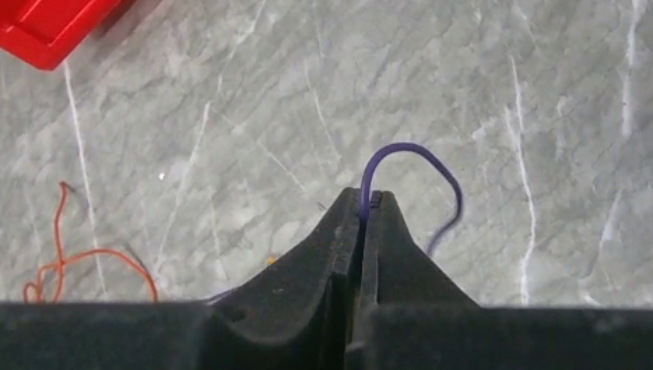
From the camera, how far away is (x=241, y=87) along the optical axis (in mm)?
303

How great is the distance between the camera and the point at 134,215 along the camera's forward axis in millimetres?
333

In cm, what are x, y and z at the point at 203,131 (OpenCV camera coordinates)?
(-6.1, -2.7, 31.3)

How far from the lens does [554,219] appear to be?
25.0 cm

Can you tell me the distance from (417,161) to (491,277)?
0.197 feet

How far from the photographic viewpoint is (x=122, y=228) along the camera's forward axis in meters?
0.337

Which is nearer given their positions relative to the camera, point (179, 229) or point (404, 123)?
point (404, 123)

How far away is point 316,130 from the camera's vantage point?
28.9 cm

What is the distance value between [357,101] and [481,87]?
58 mm

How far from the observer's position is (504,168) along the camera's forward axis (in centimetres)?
25.7

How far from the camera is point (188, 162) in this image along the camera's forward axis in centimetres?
31.8

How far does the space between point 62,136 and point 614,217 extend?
28.7 centimetres

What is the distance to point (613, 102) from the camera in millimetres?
237

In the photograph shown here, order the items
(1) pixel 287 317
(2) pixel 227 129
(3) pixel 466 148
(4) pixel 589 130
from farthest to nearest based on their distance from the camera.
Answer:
(2) pixel 227 129, (3) pixel 466 148, (4) pixel 589 130, (1) pixel 287 317

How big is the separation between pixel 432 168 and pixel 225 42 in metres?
0.122

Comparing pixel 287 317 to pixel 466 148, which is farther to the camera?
pixel 466 148

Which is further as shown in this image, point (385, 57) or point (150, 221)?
point (150, 221)

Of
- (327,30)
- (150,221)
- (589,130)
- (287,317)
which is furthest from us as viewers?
(150,221)

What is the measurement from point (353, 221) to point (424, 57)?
0.543ft

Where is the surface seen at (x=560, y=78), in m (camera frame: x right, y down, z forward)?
(0.098, -0.045, 0.244)

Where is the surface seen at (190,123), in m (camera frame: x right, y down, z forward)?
(-0.068, -0.032, 0.316)

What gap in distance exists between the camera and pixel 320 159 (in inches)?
11.40

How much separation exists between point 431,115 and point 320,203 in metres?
0.068
